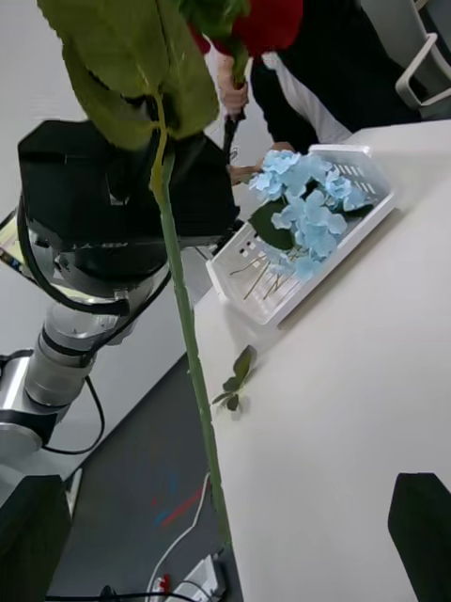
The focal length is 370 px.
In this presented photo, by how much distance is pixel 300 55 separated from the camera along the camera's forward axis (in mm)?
1054

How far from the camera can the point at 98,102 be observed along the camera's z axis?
0.129 meters

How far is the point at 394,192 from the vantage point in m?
0.624

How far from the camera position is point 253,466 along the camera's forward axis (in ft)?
1.763

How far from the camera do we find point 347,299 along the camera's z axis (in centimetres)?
60.7

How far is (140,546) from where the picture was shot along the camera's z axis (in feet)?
5.964

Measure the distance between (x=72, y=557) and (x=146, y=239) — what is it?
8.999 ft

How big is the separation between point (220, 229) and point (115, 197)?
0.206ft

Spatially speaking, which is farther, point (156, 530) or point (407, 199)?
point (156, 530)

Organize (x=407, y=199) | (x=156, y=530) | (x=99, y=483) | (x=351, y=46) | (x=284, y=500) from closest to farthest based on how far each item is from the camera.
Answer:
(x=284, y=500), (x=407, y=199), (x=351, y=46), (x=156, y=530), (x=99, y=483)

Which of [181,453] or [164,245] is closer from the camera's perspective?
[164,245]

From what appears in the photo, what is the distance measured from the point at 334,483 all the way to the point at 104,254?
1.209 feet

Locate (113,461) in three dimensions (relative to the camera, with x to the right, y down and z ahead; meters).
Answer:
(-0.774, 1.144, 2.642)

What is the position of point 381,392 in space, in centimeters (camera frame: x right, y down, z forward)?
(19.6, 11.0, 44.9)

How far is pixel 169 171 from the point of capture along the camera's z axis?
0.159 m

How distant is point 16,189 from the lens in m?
2.166

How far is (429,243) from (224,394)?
42.6 centimetres

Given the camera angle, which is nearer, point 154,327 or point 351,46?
point 351,46

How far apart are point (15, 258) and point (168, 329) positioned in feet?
3.814

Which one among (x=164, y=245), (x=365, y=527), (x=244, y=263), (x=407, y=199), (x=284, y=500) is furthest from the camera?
(x=244, y=263)

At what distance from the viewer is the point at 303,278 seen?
2.187ft

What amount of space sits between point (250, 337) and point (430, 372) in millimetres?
394

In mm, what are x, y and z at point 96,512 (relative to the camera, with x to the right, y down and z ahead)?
(-805, 1357, 2367)
